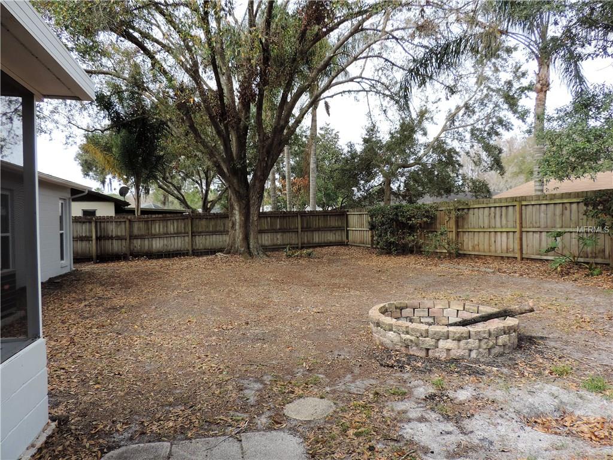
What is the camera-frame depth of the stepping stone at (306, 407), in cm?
324.0
